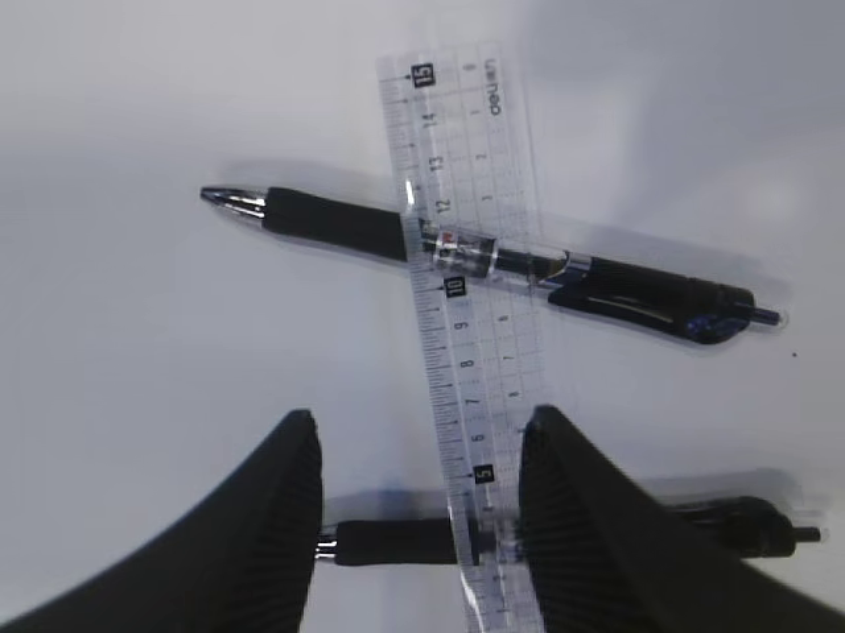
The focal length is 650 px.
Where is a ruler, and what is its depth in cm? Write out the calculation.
Position in the image: (453, 135)
Endpoints: (423, 350), (539, 332)
Span in the image = sqrt((539 - 423)**2 + (350 - 332)**2) = 117 px
Actual span ~ 3.1 cm
Distance = focal length * actual span / span in the image = 650 * 3.1 / 117 = 17.2 cm
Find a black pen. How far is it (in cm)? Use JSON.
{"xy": [691, 309], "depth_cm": 16.2}
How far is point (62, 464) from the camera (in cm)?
17.5
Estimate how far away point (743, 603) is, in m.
0.063
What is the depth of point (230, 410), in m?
0.173
